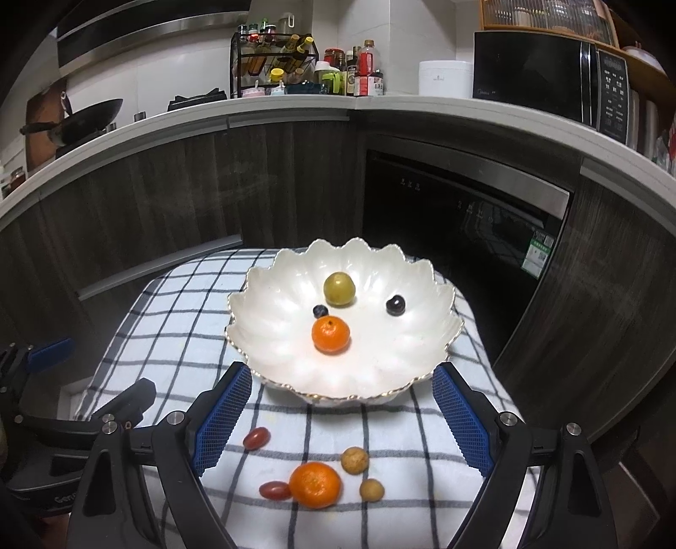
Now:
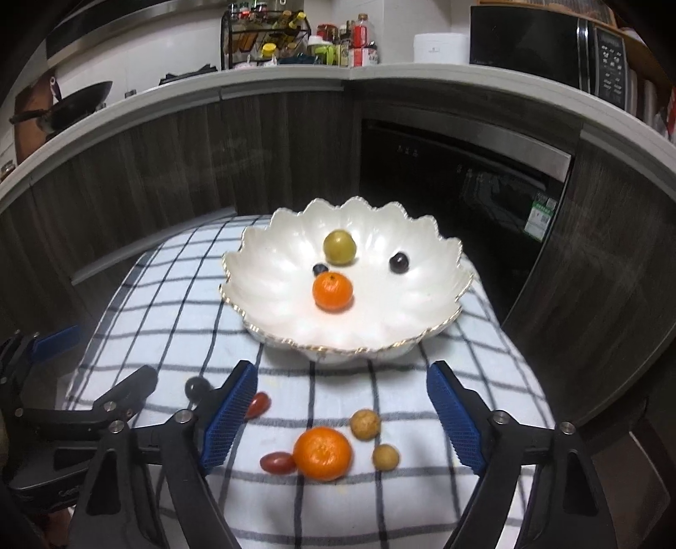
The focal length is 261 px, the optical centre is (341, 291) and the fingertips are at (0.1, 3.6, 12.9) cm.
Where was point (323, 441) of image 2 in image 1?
[315, 475]
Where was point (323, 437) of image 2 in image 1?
[315, 472]
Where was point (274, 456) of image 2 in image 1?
[272, 484]
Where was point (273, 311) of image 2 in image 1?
[274, 351]
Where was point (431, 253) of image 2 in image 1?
[426, 297]
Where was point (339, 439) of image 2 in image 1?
[330, 474]
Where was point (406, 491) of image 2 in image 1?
[388, 520]
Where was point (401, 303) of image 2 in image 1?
[395, 346]
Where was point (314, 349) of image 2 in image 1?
[309, 396]
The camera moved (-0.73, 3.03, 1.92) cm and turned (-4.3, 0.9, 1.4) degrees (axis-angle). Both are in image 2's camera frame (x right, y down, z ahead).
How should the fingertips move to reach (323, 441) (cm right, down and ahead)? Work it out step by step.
Match in image 1: (315, 475)
Lens distortion: too large to triangulate
Depth ≈ 16.8 cm
Right of the camera ≈ -1.3 cm
Down from the camera ≈ 11.0 cm
From the fingertips = (right, down, depth) - fingertips = (-1.3, 11.0, 16.8) - (0.1, 3.6, 12.9) = (-1.4, 7.4, 3.9) cm
Would closing now pinch that exact spot? no
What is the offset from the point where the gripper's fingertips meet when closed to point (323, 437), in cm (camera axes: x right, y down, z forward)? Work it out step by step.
Match in image 1: (315, 472)
Lens distortion: too large to triangulate
Depth ≈ 17.1 cm
Right of the camera ≈ -1.3 cm
Down from the camera ≈ 10.9 cm
From the fingertips = (right, down, depth) - fingertips = (-1.3, 10.9, 17.1) - (0.1, 3.6, 12.9) = (-1.4, 7.3, 4.2) cm
Would closing now pinch that exact spot? no
